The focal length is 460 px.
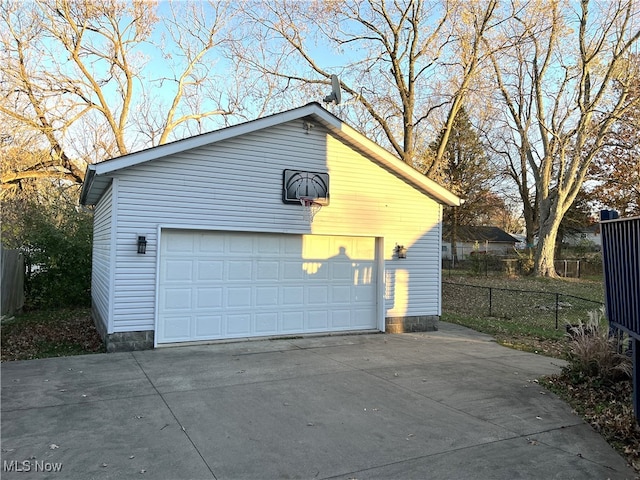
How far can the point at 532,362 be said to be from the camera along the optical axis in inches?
302

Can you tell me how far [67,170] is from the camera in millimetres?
18031

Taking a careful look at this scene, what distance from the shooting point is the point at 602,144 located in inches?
969

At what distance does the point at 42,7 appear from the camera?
16812 millimetres

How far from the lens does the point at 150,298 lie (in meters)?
8.11

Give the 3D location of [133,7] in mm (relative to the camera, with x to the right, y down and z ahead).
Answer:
(-7874, -9816, 19281)

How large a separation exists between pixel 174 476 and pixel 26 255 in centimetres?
1261

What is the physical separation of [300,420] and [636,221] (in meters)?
3.96

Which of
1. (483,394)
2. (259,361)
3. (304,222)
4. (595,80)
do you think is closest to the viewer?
(483,394)

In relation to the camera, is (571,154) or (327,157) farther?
(571,154)

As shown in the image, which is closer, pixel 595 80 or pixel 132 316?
pixel 132 316

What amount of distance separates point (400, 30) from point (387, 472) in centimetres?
1772

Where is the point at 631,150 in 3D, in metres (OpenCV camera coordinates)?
(18.94, -5.44, 27.77)

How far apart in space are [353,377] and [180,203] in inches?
174

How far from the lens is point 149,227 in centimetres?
810

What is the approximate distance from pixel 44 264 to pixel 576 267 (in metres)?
25.3

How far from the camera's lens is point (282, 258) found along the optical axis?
9422mm

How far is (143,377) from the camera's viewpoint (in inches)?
249

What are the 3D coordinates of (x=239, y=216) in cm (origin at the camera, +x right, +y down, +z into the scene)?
(-155, -45, 882)

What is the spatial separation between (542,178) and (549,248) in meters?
4.05

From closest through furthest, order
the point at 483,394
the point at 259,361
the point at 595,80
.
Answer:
the point at 483,394 < the point at 259,361 < the point at 595,80

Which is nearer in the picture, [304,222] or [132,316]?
[132,316]

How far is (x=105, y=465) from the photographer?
12.1ft
